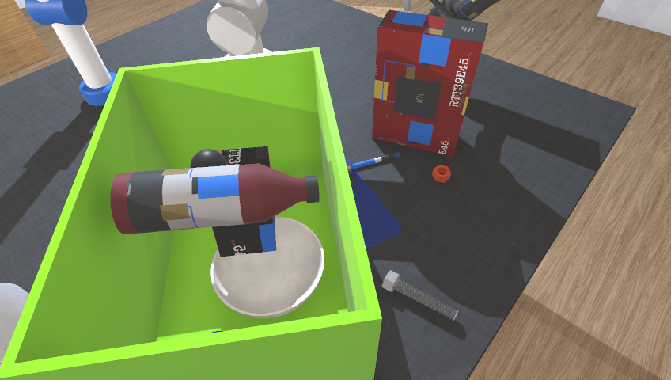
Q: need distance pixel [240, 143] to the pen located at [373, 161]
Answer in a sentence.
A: Pixel [240, 143] and the pen located at [373, 161] are 226 millimeters apart.
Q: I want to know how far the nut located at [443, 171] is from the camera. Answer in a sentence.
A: The distance between the lens and the nut located at [443, 171] is 664 millimeters.
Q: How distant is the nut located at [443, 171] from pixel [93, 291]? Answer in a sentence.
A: From pixel [93, 291] to the nut located at [443, 171] it is 520 millimeters.
